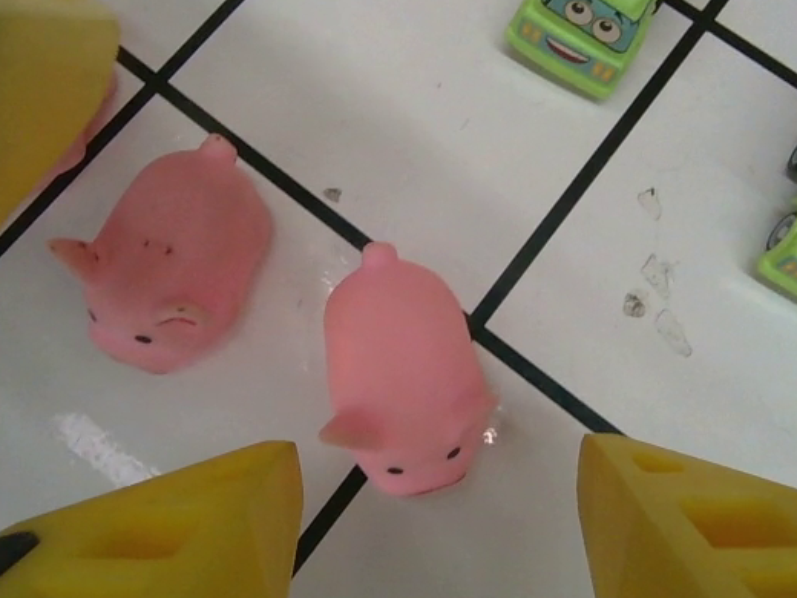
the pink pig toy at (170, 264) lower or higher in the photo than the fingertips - higher
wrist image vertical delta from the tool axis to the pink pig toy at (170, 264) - up 1.7 cm
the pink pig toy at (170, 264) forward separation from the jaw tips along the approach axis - 3.5 cm
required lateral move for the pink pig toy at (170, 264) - left
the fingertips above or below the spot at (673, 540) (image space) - above
